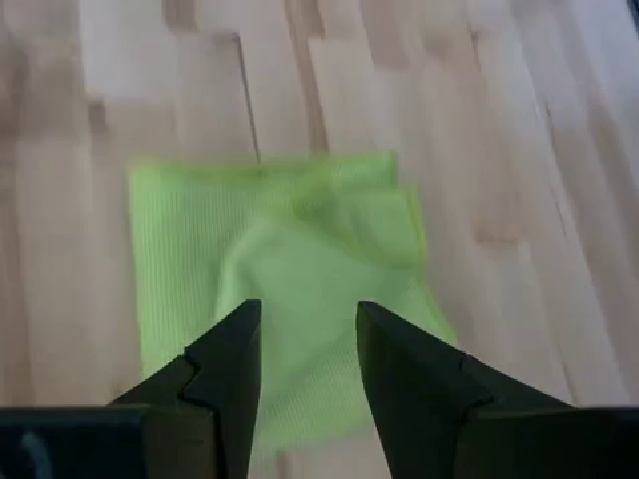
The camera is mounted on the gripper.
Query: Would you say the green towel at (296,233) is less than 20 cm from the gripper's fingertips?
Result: Yes.
